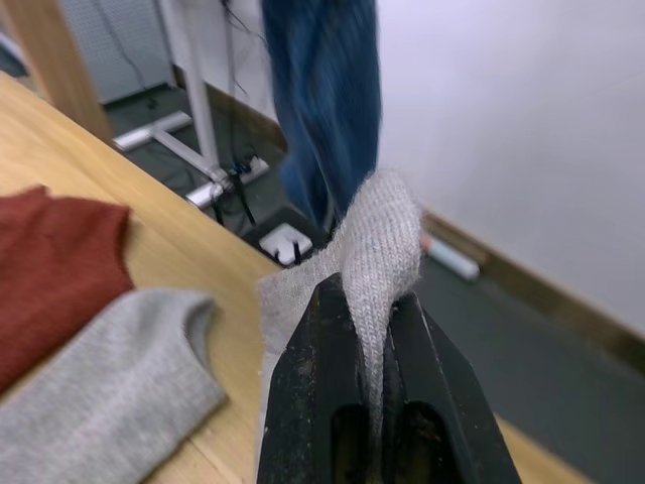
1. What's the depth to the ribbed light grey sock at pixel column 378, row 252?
7.4 cm.
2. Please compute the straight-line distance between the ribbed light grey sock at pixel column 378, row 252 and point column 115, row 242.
22.8 cm.
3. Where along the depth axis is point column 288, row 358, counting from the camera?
6.6 cm.
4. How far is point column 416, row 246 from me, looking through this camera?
7.6 cm.
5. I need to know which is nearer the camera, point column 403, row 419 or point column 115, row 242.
Point column 403, row 419.
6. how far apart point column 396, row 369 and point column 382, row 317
1.0 cm.
